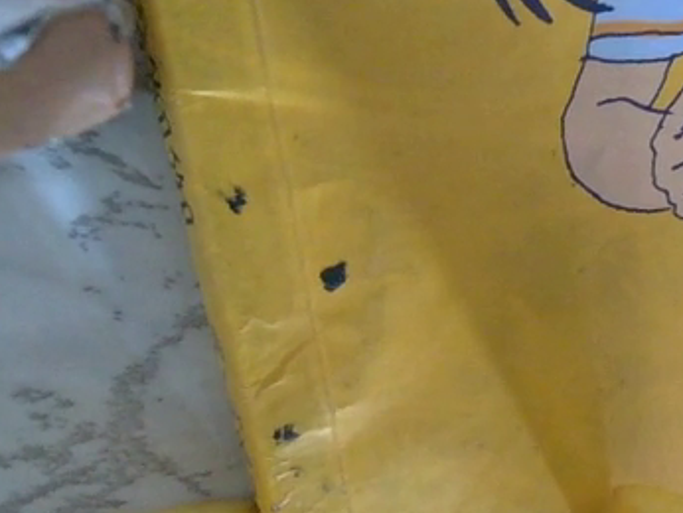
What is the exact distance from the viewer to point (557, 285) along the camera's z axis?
0.251ft

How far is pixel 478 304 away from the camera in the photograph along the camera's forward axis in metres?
0.075

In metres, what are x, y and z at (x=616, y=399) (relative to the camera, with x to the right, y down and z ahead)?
(0.030, 0.016, 0.082)

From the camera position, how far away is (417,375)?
0.248 feet

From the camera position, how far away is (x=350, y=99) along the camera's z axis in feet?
0.219

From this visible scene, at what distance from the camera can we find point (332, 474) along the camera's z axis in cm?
7.6

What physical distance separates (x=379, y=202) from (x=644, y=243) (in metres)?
0.029

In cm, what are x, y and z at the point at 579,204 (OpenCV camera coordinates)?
(2.4, -0.5, 7.5)

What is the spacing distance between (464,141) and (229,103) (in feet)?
0.069

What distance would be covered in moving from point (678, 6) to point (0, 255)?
0.217 feet

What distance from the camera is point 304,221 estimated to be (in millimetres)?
69

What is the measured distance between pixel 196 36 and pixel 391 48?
0.053ft

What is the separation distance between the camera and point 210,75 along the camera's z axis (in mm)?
63

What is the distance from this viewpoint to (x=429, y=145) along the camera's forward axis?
69mm

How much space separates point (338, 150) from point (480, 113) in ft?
0.045

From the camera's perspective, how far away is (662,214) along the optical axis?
0.254ft

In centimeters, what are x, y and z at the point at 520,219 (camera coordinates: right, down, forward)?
(1.7, -0.4, 7.4)
